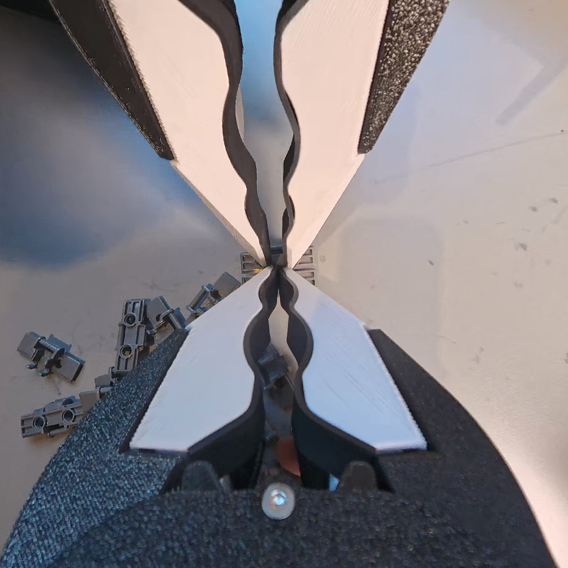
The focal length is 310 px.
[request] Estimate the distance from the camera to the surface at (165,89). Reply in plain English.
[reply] Roughly 8.7 cm from the viewpoint.
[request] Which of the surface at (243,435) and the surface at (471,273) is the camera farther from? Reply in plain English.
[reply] I think the surface at (471,273).
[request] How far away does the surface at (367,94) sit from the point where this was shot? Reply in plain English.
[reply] About 8.7 cm.
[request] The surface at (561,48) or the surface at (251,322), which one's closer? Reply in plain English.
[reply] Looks like the surface at (251,322).
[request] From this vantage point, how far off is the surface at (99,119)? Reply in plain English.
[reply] 19.1 cm.
